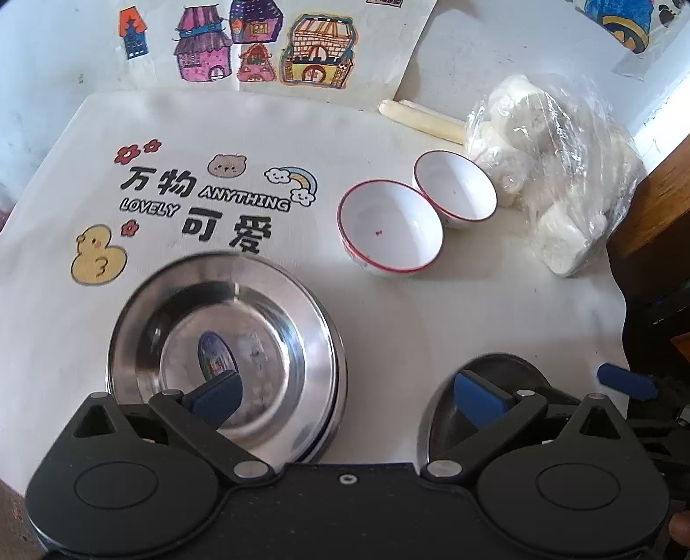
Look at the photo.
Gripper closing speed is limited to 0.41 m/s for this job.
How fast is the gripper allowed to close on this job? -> The gripper may close at up to 0.41 m/s.
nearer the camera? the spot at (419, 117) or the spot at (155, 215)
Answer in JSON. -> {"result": "spot at (155, 215)"}
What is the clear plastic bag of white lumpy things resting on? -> The bag is resting on the white covering with cartoon prints and lettering.
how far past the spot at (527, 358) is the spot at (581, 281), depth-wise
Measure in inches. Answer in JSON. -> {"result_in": 2.0}
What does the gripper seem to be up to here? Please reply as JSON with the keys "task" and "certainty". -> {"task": "handling or arranging dishes on a table", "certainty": "low"}
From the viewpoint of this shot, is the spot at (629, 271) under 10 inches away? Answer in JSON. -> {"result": false}
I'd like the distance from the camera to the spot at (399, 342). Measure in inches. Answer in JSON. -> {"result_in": 10.0}
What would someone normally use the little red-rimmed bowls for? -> Holding food or soup
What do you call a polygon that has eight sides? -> An octagon
